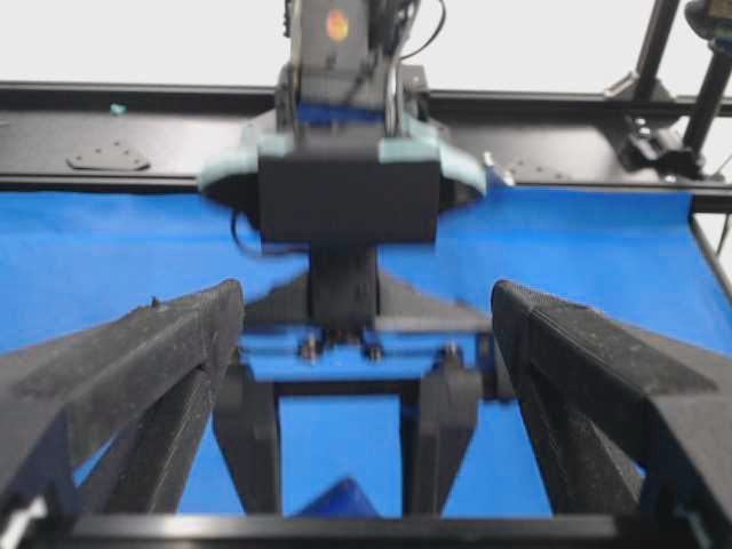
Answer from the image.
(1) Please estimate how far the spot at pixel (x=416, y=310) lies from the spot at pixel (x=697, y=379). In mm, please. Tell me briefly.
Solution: ~186 mm
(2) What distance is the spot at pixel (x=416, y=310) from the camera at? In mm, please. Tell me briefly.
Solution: Maybe 281 mm.
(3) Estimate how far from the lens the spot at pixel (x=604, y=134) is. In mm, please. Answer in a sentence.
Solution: It's about 751 mm away.
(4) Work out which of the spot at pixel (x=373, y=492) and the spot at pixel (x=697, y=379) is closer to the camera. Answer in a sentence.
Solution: That would be the spot at pixel (x=697, y=379).
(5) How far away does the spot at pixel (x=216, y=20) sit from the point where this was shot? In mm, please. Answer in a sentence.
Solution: It's about 942 mm away.
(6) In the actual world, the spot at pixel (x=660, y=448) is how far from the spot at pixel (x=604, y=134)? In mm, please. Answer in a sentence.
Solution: They're about 718 mm apart.
